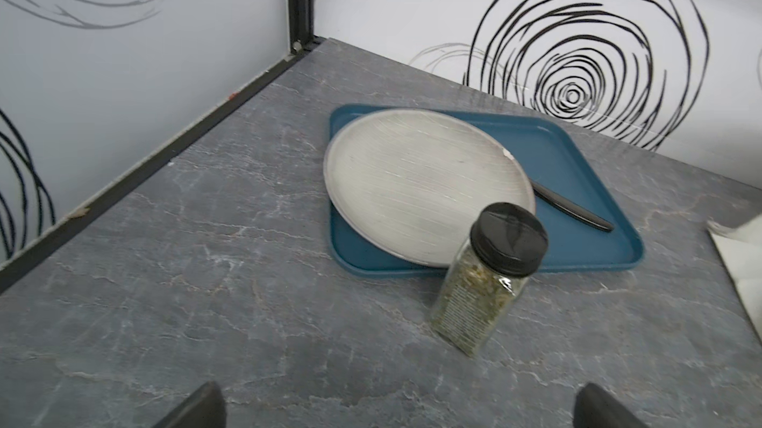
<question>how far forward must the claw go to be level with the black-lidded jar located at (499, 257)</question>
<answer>0.096 meters</answer>
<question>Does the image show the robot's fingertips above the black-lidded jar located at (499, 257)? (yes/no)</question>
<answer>No</answer>
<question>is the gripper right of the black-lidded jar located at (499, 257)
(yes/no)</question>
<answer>No</answer>
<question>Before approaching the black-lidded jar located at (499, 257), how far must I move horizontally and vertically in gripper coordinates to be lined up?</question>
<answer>0.053 meters right, then 0.030 meters down</answer>
